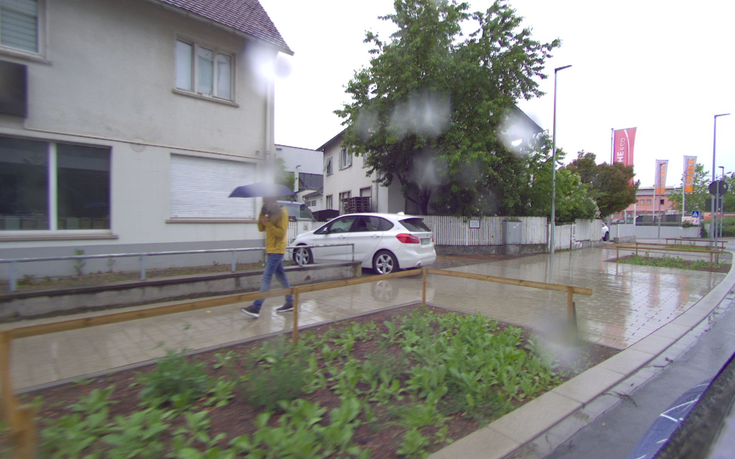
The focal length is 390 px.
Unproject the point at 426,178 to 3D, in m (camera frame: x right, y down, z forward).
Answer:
(2.66, -2.18, 17.19)

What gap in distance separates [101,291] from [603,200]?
27587 mm

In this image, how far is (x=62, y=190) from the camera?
8464 millimetres

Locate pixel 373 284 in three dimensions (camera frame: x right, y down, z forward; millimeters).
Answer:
(124, 1110, 8051)

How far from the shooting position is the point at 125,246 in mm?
9170

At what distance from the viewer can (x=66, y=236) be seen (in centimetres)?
837

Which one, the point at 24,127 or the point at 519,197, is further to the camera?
the point at 519,197

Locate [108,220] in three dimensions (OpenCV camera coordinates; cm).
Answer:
(-614, -21, 908)

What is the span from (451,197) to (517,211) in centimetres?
500

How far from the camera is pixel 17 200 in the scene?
7.93 meters

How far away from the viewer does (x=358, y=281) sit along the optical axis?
28.3ft

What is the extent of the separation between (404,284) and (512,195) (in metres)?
10.1

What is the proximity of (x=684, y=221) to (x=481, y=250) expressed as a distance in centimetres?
4847

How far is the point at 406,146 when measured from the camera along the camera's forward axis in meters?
17.1

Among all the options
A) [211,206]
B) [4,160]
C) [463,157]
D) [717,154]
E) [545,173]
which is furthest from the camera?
[717,154]

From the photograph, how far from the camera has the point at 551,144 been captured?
1767 centimetres

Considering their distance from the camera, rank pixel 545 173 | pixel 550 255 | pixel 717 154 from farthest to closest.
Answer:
1. pixel 717 154
2. pixel 545 173
3. pixel 550 255

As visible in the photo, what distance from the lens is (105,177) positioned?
29.5ft

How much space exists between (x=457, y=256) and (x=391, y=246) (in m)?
6.15

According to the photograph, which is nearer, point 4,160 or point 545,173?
point 4,160

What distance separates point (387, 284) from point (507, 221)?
9.71 metres

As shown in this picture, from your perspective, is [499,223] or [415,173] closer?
[499,223]

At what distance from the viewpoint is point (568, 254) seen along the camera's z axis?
780 inches
